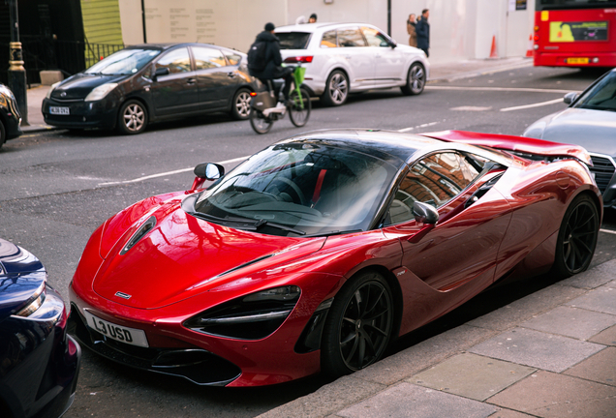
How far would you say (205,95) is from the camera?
1442cm

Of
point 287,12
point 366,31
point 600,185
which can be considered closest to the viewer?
point 600,185

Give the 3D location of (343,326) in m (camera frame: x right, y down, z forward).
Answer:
(0.19, 0.62, 3.84)

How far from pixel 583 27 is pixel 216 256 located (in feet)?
59.0

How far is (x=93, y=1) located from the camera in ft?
68.1

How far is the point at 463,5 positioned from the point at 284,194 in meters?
26.7

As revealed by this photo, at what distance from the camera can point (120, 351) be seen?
147 inches

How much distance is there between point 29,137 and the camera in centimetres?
1308

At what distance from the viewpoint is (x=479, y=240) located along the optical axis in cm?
471

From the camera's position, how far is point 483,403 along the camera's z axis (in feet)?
10.7

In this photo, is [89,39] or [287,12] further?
[287,12]

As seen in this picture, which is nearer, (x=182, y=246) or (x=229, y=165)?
(x=182, y=246)

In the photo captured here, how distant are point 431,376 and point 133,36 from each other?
65.9ft

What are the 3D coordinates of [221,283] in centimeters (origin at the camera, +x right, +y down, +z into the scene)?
(-43, 37, 363)

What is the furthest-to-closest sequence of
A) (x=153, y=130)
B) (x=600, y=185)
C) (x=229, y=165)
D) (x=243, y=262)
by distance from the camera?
(x=153, y=130), (x=229, y=165), (x=600, y=185), (x=243, y=262)

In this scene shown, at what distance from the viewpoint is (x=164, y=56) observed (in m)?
14.0

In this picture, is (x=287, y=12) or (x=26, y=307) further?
(x=287, y=12)

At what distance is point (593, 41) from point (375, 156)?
16.8 meters

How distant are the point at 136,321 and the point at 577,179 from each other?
363cm

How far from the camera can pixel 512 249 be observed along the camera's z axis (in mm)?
5012

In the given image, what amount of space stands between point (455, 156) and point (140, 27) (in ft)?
61.6

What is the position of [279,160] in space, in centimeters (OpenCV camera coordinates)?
(-19, -33, 486)

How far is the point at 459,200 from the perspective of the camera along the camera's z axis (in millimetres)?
4676
